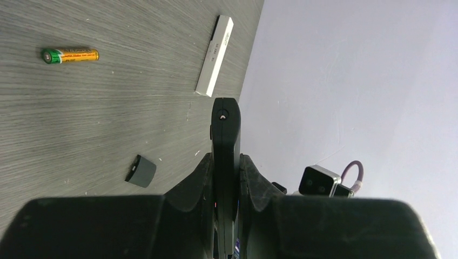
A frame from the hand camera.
[INFO] nearer item, the table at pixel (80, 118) vs the cover: the table
[INFO] the bar real-world length: 6.1 inches
[INFO] grip width for the bar: 1.3 inches
[INFO] deeper object, the black remote vs the loose battery: the loose battery
